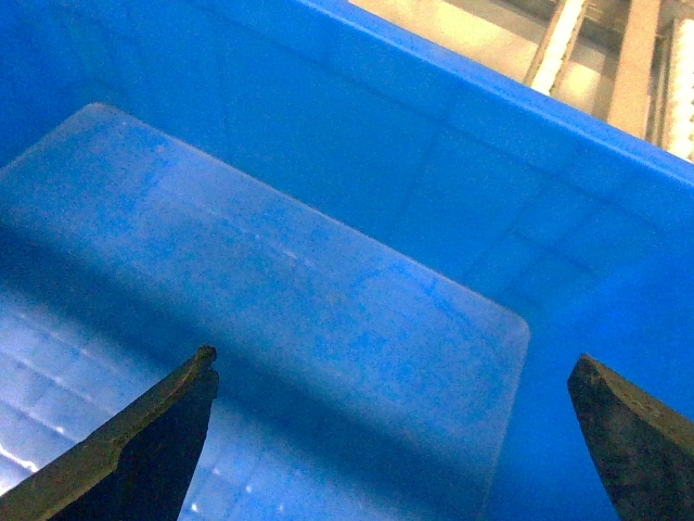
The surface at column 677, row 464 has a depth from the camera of 72 millimetres.
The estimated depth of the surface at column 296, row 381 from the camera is 285 millimetres.
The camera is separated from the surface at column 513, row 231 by 262 millimetres.
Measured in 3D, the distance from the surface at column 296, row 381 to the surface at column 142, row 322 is 108 millimetres.
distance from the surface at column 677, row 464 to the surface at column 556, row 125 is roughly 165 millimetres
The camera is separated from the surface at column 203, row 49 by 255 millimetres.
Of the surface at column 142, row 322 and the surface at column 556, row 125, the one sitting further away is the surface at column 142, row 322.
